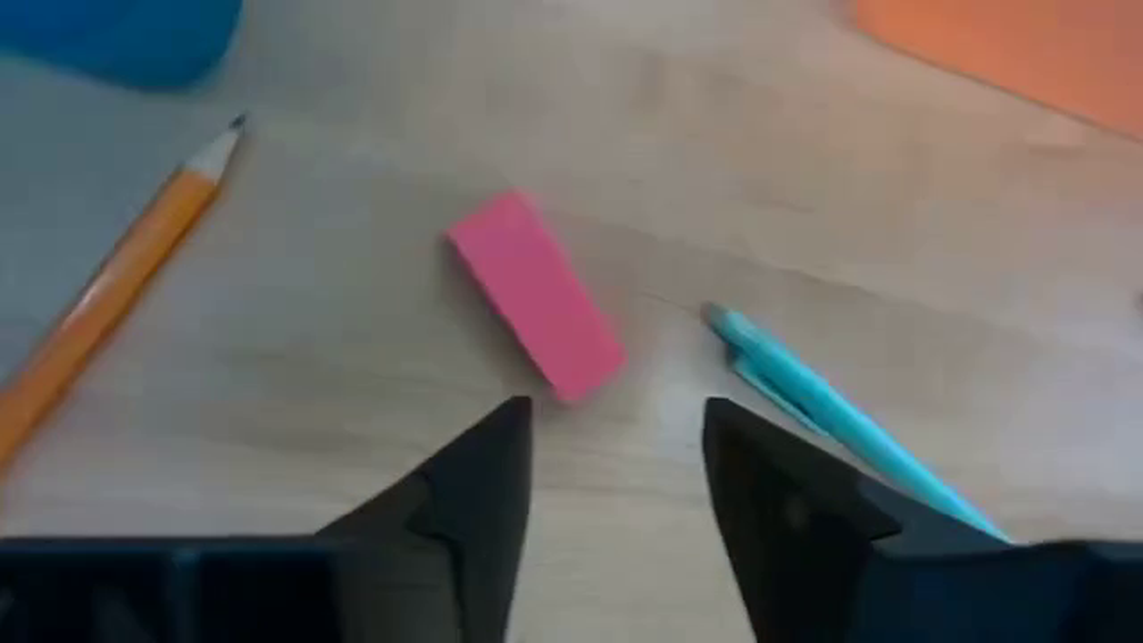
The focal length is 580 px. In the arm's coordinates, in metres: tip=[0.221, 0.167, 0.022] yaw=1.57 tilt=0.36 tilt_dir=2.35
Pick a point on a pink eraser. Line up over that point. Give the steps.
Pink eraser: at (533, 295)
Going straight down, the gripper lands at: (583, 392)
Offset right in the image ≈ -0.013 m
Offset up in the image ≈ 0.023 m
Image right, in the arm's axes = (cos(yaw), sin(yaw)) = (cos(1.57), sin(1.57)) = (0.001, 1.000)
Image up, in the arm's axes = (-sin(yaw), cos(yaw)) = (-1.000, 0.001)
Move = offset right × image right + offset up × image up = -0.013 × (0.001, 1.000) + 0.023 × (-1.000, 0.001) = (-0.023, -0.013) m
New position = tip + move = (0.221, 0.167) + (-0.023, -0.013) = (0.198, 0.154) m
Distance to move = √((-0.023)² + (-0.013)²) = 0.026 m
Lined up before the move (within 0.02 m)? 0.026 ≥ 0.02, so no
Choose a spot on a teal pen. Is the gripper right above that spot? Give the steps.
Teal pen: at (849, 429)
Going straight down, the gripper lands at: (583, 392)
Offset right in the image ≈ 0.078 m
Offset up in the image ≈ -0.016 m
Image right, in the arm's axes = (cos(yaw), sin(yaw)) = (cos(1.57), sin(1.57)) = (0.001, 1.000)
Image up, in the arm's axes = (-sin(yaw), cos(yaw)) = (-1.000, 0.001)
Move = offset right × image right + offset up × image up = 0.078 × (0.001, 1.000) + (-0.016) × (-1.000, 0.001) = (0.016, 0.078) m
New position = tip + move = (0.221, 0.167) + (0.016, 0.078) = (0.237, 0.245) m
Distance to move = √(0.016² + 0.078²) = 0.080 m
Lined up (within 0.02 m)? 0.080 ≥ 0.02, so no
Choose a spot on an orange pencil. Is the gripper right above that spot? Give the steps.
Orange pencil: at (108, 295)
Going straight down, the gripper lands at: (583, 392)
Offset right in the image ≈ -0.097 m
Offset up in the image ≈ 0.025 m
Image right, in the arm's axes = (cos(yaw), sin(yaw)) = (cos(1.57), sin(1.57)) = (0.001, 1.000)
Image up, in the arm's axes = (-sin(yaw), cos(yaw)) = (-1.000, 0.001)
Move = offset right × image right + offset up × image up = -0.097 × (0.001, 1.000) + 0.025 × (-1.000, 0.001) = (-0.025, -0.097) m
New position = tip + move = (0.221, 0.167) + (-0.025, -0.097) = (0.196, 0.070) m
Distance to move = √((-0.025)² + (-0.097)²) = 0.100 m
Lined up (within 0.02 m)? 0.100 ≥ 0.02, so no
